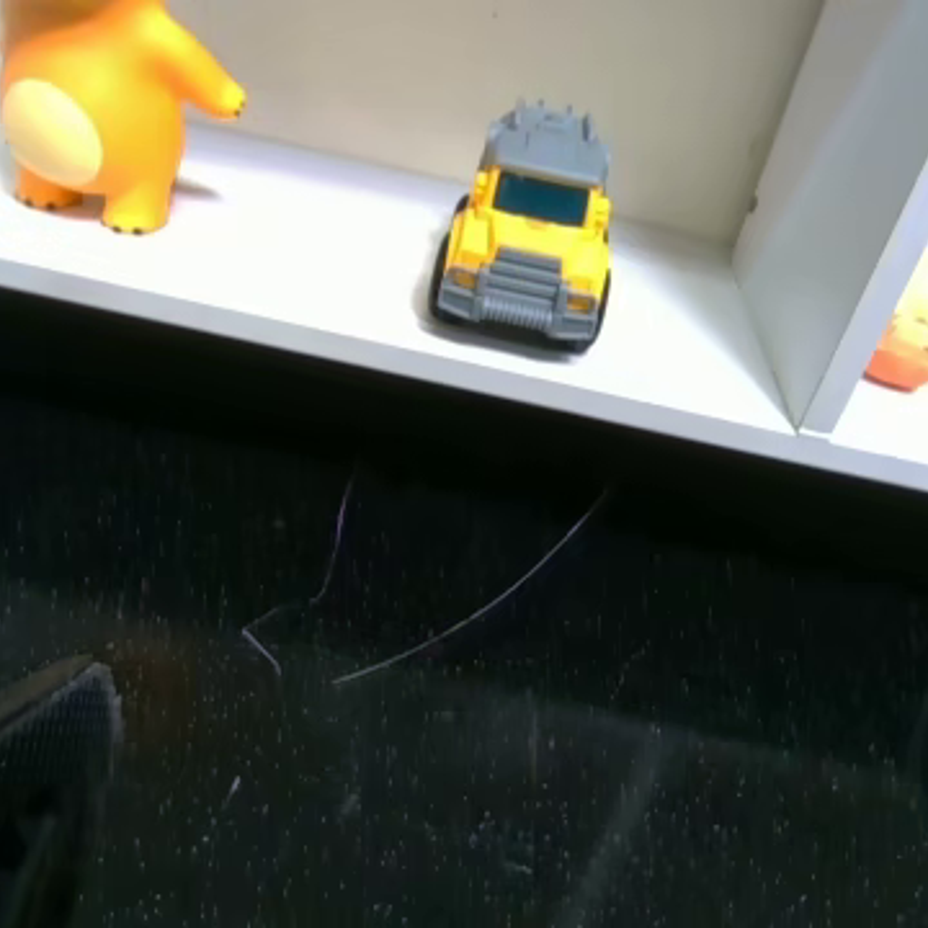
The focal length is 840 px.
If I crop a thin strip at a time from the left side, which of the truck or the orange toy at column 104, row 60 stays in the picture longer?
the truck
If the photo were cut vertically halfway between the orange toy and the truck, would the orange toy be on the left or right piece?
left
